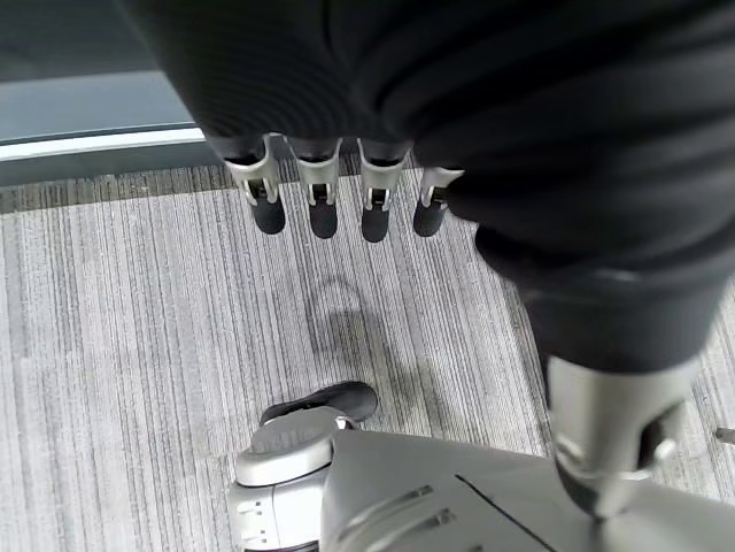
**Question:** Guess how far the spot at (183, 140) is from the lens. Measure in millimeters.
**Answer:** 459 millimeters.

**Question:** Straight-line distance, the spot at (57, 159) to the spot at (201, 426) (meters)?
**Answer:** I'd say 0.405 meters.

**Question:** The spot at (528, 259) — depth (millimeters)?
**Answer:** Maybe 65 millimeters.

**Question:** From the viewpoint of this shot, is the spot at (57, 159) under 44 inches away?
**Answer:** yes

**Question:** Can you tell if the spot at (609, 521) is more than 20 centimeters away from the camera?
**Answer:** no

